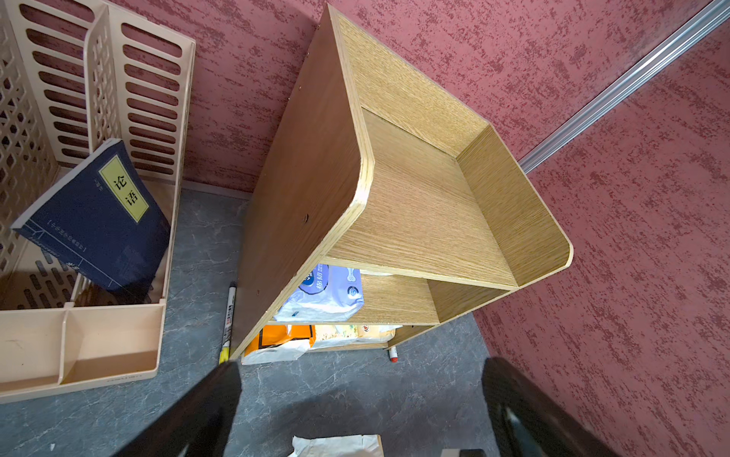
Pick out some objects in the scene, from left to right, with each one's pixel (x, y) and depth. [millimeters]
dark blue book: [100, 219]; 304 mm
yellow marker pen: [224, 355]; 395 mm
white plastic package: [329, 293]; 299 mm
wooden shelf: [392, 300]; 423 mm
wooden shelf: [421, 217]; 311 mm

